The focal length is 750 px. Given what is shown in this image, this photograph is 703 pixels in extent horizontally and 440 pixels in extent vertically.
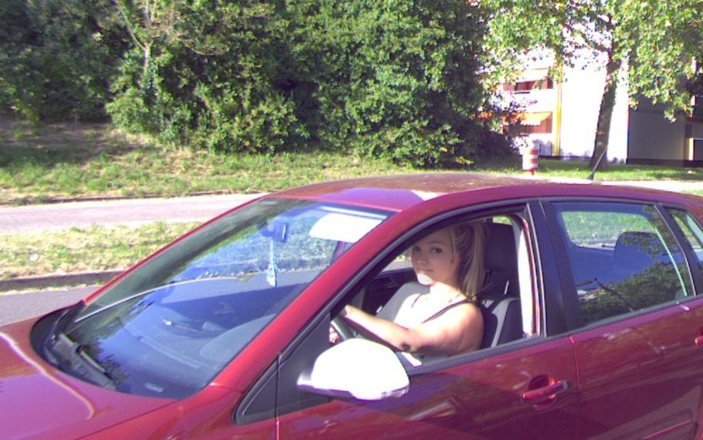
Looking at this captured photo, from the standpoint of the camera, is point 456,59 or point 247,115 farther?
point 456,59

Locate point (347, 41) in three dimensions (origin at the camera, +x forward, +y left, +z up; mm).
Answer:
(22107, 99, 5043)

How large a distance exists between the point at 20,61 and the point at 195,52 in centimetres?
417

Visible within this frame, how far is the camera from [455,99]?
76.5 feet

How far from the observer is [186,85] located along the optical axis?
2066 cm

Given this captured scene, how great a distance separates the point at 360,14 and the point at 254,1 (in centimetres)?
389

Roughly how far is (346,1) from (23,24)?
891cm

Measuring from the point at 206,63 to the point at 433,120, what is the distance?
6.80 m

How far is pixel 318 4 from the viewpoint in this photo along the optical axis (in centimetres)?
2314

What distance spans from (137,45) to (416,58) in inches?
306

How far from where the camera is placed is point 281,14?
22.2m

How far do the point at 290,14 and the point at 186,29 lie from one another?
3.41 metres

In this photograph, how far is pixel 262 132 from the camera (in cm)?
2080

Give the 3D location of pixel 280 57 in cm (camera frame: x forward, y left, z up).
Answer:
(2199, 200, 451)

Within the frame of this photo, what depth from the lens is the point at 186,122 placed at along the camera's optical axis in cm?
2025

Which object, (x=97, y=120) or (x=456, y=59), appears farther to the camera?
(x=456, y=59)

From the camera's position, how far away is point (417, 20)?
22090 millimetres

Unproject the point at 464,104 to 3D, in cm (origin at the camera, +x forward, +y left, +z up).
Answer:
(2333, -357, 349)

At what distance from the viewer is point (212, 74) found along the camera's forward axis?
20.7m

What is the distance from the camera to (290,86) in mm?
25793

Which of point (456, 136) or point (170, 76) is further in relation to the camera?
point (456, 136)
